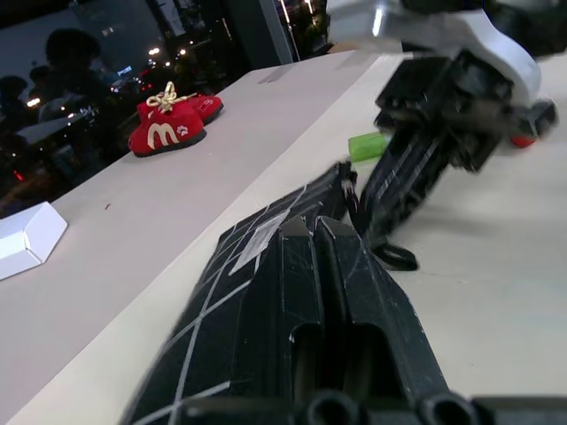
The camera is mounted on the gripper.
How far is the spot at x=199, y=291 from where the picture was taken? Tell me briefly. It's about 18.6cm away.
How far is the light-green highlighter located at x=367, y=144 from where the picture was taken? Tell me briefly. It's about 32.9cm away.
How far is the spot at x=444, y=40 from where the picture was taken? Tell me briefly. It's about 15.5cm away.
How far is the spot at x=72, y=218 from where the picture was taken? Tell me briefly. It's about 48.6cm away.
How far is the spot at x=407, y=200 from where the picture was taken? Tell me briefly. It's about 18.5cm away.
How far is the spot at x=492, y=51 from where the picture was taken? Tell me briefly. It's about 14.7cm away.
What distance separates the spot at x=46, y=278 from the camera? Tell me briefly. Depth: 36.2cm.
